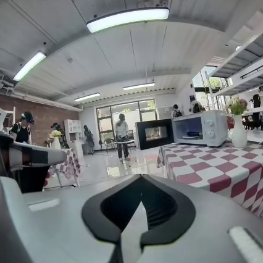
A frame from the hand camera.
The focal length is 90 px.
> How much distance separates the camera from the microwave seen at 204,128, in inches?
roughly 21.1 inches
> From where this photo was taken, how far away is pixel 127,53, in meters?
roughly 2.001 meters
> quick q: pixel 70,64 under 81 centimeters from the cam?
no
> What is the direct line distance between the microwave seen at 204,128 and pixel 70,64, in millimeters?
roughly 3192 millimeters
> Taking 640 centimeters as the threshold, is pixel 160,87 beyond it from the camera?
no
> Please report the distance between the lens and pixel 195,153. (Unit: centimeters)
roughly 46.9 centimeters
